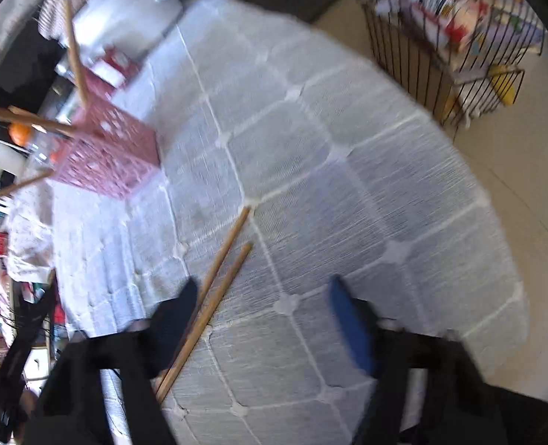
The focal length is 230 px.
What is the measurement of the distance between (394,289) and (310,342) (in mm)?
60

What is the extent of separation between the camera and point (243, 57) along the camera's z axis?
0.657 ft

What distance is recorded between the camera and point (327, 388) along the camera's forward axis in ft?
0.384

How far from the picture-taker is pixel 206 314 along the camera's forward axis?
0.521ft

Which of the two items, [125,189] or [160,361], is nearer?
[160,361]

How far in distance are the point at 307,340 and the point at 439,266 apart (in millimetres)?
93

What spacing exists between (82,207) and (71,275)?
125 mm

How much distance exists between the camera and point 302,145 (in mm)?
155

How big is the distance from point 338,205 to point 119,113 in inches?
9.10

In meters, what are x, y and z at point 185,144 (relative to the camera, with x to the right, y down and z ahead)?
(-0.087, -0.078, 0.205)

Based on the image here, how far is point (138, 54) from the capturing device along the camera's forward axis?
293 mm

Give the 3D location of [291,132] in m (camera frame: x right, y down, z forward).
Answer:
(0.013, -0.067, 0.161)

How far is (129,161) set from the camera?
18.4 cm

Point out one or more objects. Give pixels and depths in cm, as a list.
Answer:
- pink holder (115, 159): 17.1 cm

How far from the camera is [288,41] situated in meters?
0.182

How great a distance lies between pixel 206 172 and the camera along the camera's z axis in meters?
0.186

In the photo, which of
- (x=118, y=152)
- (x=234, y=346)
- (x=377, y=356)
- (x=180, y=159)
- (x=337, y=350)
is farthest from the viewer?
(x=180, y=159)

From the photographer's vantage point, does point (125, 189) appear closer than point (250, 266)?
No
